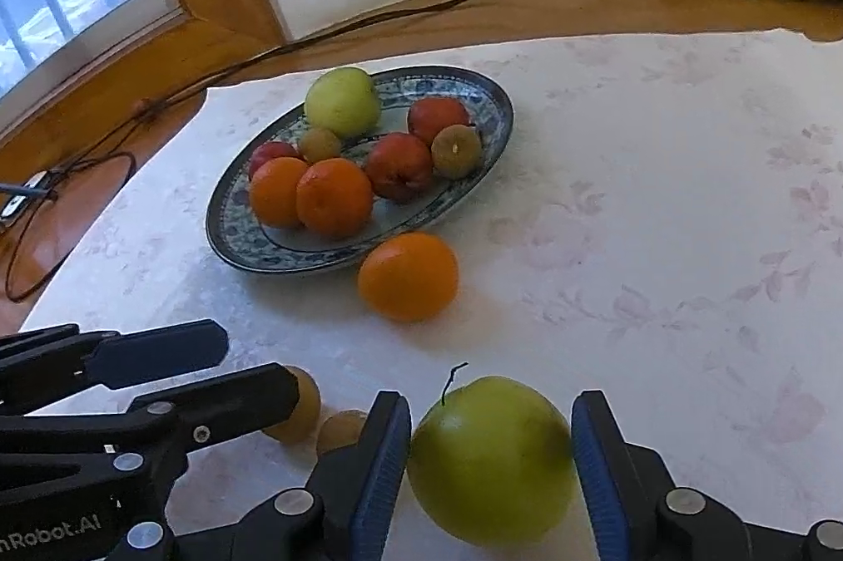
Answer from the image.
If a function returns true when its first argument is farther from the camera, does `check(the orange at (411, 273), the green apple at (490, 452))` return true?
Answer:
yes
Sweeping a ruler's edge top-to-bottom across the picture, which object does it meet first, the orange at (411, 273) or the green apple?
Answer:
the orange
